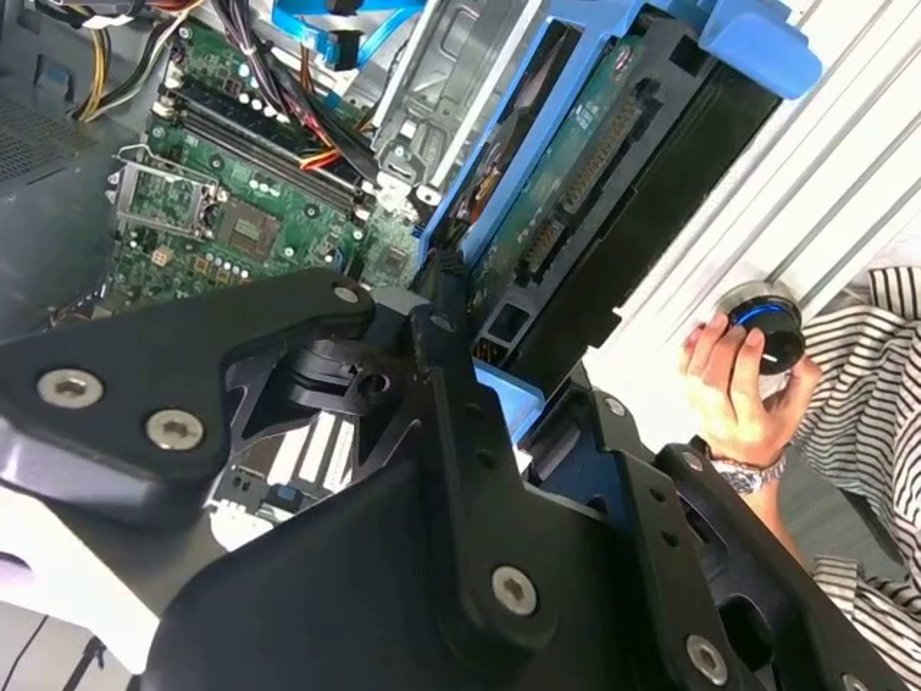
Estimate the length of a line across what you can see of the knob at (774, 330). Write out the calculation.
Actual size: about 7.4 cm
Endpoints: (744, 283), (795, 362)
Size in the image = sqrt((795 - 744)^2 + (362 - 283)^2) = 94 px
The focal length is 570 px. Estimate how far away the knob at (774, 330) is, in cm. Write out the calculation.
Depth = focal length * actual size / size in the image = 570 * 7.4 / 94 = 44.9 cm
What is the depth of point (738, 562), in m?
0.10
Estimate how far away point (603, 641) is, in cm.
6.9
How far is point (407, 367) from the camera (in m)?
0.11
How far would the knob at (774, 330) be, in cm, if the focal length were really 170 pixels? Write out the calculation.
Depth = focal length * actual size / size in the image = 170 * 7.4 / 94 = 13.4 cm
